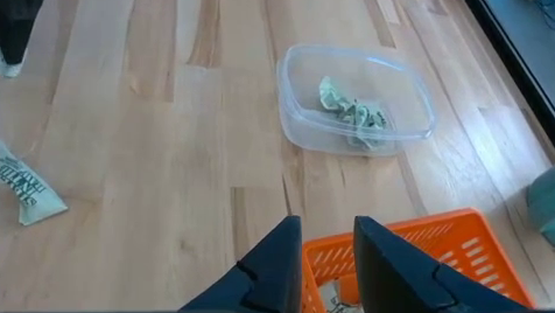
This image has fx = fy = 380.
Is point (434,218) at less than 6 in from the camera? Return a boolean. false
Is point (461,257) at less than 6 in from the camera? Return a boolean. false
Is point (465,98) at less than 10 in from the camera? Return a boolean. false
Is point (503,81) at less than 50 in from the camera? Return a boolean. true
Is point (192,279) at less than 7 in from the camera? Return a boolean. false
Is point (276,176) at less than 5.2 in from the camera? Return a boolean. false
